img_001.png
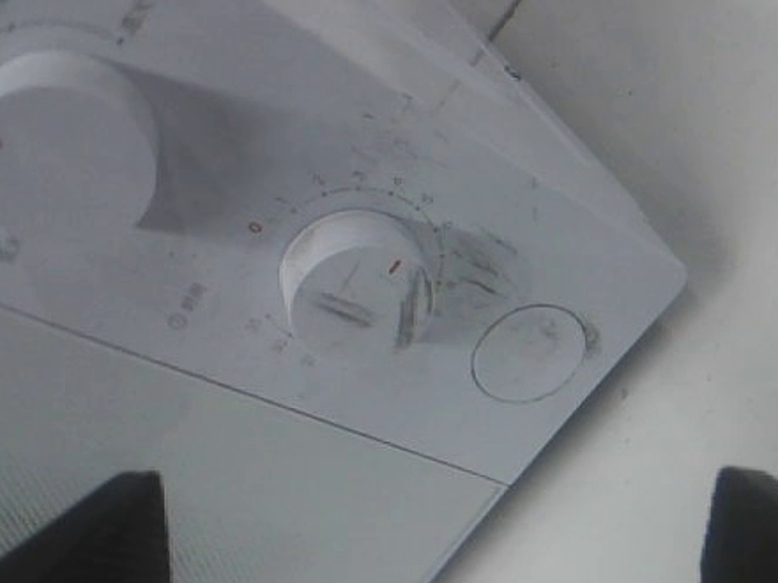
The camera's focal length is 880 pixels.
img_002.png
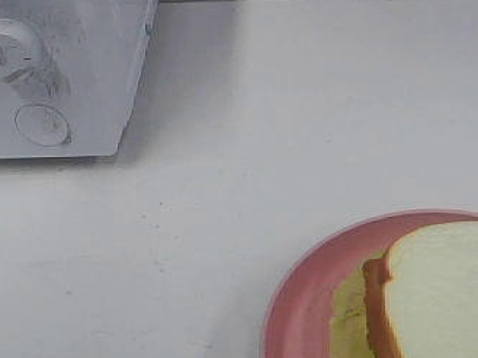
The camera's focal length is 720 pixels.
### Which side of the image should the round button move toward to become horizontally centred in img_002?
right

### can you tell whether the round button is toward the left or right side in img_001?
right

